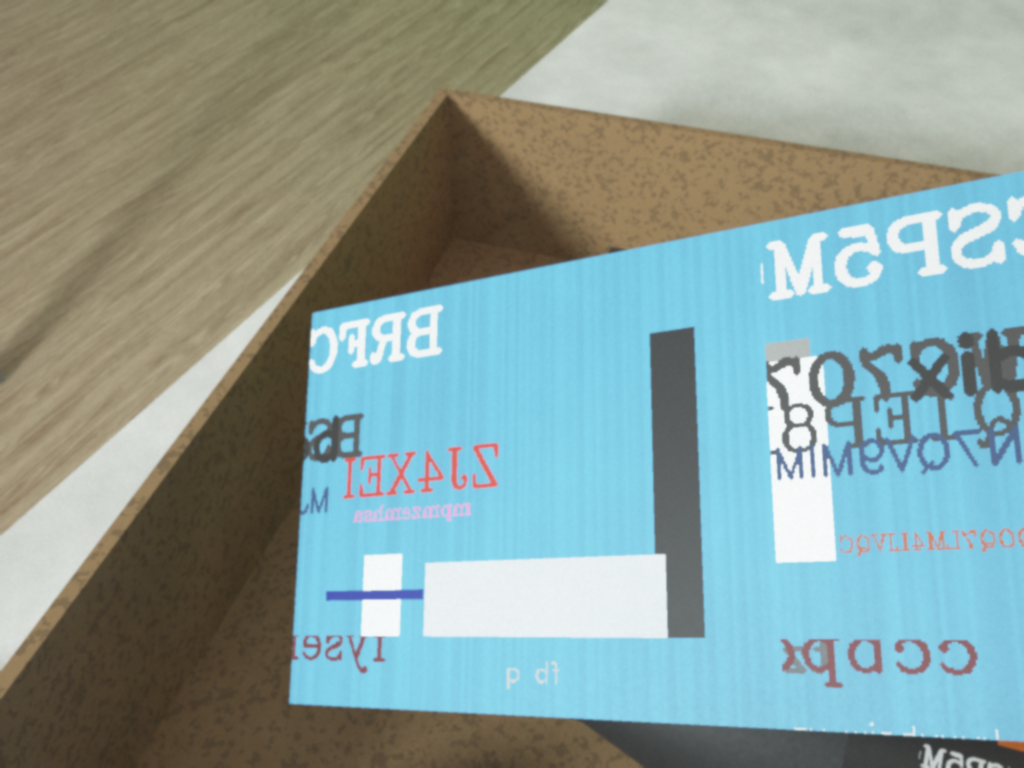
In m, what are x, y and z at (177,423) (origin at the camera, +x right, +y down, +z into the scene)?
(-0.127, 0.015, 0.390)

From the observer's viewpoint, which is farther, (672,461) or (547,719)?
(547,719)

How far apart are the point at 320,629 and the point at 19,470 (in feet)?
4.80

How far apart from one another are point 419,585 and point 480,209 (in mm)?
274

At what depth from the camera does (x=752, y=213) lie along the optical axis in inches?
16.40

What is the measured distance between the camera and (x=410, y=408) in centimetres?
22.0

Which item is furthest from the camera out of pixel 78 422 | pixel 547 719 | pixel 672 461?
pixel 78 422

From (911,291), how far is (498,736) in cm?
18.4

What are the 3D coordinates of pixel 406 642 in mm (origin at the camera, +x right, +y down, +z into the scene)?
(-21, 52, 208)

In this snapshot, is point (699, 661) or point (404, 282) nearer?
point (699, 661)

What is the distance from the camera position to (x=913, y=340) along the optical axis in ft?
0.56

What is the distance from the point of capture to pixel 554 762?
0.29 meters

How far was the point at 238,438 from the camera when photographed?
30.7 centimetres

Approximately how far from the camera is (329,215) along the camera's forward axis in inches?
78.39

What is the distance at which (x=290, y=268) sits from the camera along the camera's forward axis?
186.8cm

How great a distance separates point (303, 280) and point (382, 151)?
1898 mm

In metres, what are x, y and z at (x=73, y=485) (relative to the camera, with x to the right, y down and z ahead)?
(-0.157, 0.036, 0.367)

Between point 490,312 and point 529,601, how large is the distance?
60 millimetres

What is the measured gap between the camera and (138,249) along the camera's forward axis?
1909 mm

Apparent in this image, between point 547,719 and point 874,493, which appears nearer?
point 874,493

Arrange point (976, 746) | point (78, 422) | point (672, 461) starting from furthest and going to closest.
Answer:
point (78, 422) → point (976, 746) → point (672, 461)

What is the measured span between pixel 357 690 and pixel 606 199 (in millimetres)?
272

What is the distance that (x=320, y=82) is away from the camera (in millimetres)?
2382
